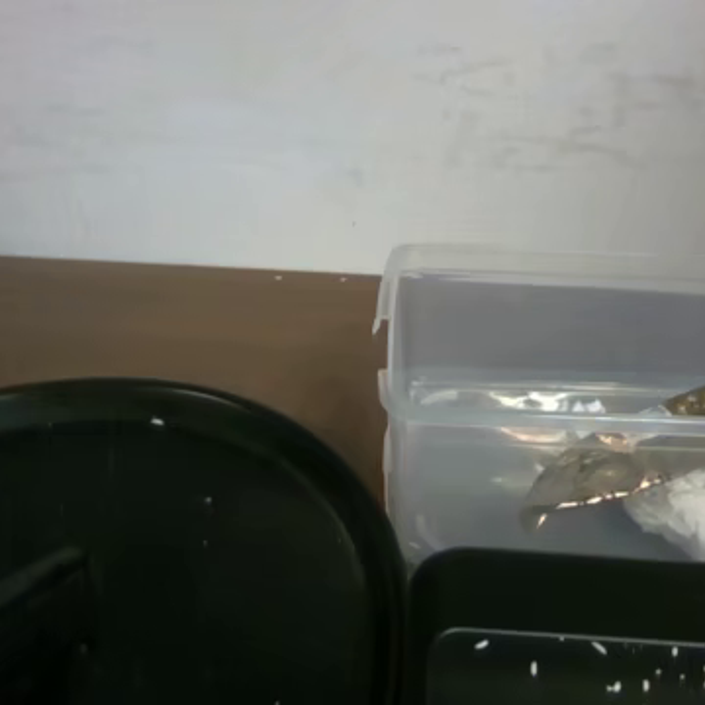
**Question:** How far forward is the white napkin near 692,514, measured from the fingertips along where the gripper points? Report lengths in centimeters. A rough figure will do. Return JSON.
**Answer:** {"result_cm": 16}

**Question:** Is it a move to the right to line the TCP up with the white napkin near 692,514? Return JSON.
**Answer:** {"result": true}

